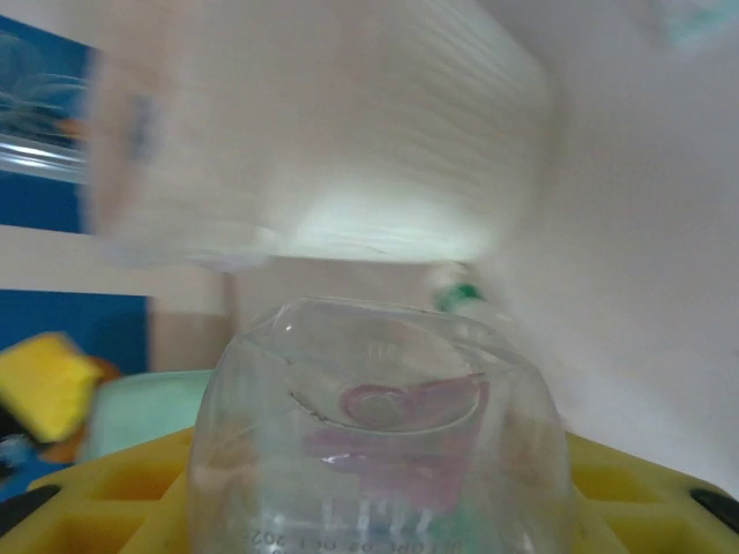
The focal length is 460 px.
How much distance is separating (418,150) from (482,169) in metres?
0.07

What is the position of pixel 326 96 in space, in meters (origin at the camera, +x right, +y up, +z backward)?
(-0.019, 0.085, -0.213)

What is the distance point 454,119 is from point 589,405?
227mm

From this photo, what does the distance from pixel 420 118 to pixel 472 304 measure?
6.68 inches

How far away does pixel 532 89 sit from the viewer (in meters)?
0.34

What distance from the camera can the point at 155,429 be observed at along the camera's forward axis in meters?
0.62

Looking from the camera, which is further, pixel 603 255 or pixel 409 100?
pixel 603 255

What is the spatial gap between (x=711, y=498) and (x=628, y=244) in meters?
0.30

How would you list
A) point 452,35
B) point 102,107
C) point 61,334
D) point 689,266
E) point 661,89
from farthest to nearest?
point 61,334, point 102,107, point 661,89, point 689,266, point 452,35

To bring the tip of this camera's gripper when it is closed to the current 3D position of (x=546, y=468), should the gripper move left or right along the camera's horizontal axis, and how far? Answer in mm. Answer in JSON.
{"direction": "right", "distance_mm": 27}

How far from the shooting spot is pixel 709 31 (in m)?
0.29

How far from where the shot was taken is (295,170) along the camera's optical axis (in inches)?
8.88

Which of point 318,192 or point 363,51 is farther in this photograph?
point 318,192

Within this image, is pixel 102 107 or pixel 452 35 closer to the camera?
pixel 452 35

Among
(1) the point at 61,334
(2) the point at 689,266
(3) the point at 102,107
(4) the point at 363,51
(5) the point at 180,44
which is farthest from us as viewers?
(1) the point at 61,334

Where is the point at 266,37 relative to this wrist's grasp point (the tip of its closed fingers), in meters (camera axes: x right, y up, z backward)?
(-0.042, 0.131, -0.089)

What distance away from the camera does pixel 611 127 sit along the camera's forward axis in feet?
1.11

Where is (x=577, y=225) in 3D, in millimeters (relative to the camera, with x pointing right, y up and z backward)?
(163, 40, -350)

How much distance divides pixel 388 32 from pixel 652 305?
0.24 m

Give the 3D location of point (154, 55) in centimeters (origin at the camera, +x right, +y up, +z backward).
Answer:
(-17.9, 18.6, -37.8)

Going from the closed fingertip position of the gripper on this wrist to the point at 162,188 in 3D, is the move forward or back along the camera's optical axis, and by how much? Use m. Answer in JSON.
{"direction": "forward", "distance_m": 0.110}

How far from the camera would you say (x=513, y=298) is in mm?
389

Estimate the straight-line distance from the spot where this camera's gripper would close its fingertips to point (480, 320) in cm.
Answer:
28.7

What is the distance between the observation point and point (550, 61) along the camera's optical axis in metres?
0.38

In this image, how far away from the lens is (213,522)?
0.215 ft

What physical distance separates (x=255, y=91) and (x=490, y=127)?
6.85 inches

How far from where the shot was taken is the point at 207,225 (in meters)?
0.23
